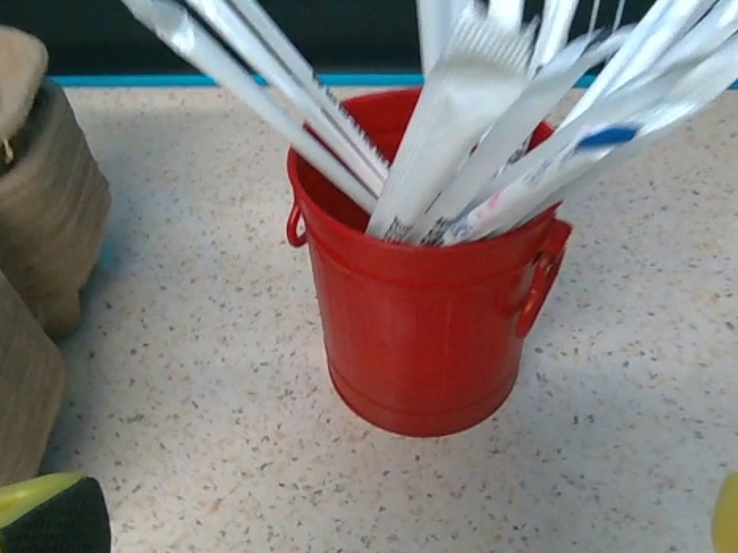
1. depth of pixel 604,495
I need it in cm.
approx. 24.6 cm
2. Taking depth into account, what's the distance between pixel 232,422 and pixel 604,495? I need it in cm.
approx. 16.1 cm
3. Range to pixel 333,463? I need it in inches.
approx. 10.3 in
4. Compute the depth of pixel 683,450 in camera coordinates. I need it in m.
approx. 0.257 m
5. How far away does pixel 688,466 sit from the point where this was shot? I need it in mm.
approx. 252 mm
